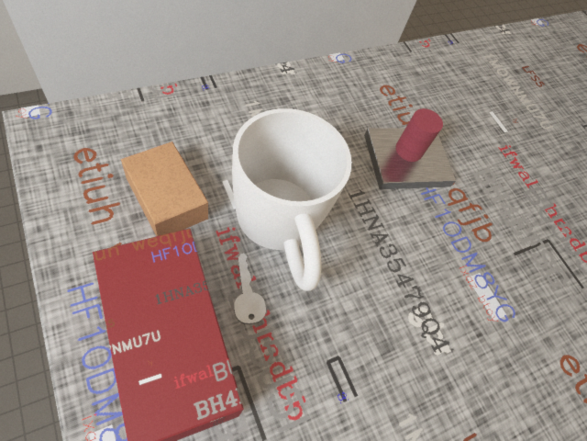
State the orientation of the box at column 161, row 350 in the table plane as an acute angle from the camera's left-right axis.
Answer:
69°
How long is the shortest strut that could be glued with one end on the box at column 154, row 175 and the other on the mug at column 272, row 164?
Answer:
0.017 meters
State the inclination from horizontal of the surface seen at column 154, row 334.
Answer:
0°
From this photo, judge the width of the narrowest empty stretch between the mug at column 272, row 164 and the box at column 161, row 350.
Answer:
0.035 meters
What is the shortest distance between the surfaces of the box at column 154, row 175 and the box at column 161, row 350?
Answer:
0.019 meters
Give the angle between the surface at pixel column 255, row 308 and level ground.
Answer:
0°
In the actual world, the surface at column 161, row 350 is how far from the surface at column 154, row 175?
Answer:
0.124 meters
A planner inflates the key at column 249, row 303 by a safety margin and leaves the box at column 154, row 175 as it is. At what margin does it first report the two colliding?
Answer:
0.036 meters
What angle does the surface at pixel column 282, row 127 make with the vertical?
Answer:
2°
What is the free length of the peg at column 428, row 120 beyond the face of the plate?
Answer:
0.037 meters
